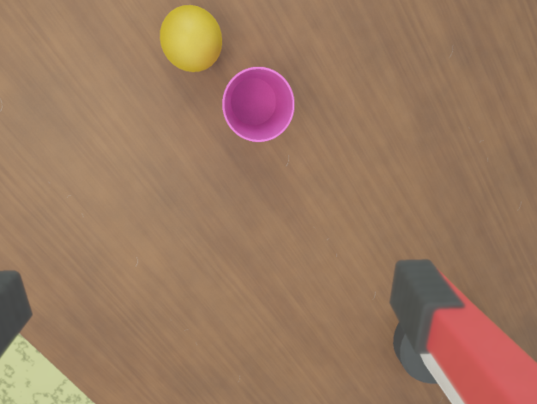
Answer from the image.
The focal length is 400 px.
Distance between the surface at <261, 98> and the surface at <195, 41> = 3 inches
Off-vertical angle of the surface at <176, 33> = 67 degrees
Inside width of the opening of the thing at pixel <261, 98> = 2 inches
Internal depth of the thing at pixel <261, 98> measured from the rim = 2 inches
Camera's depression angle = 73 degrees
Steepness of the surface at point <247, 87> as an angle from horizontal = 0 degrees
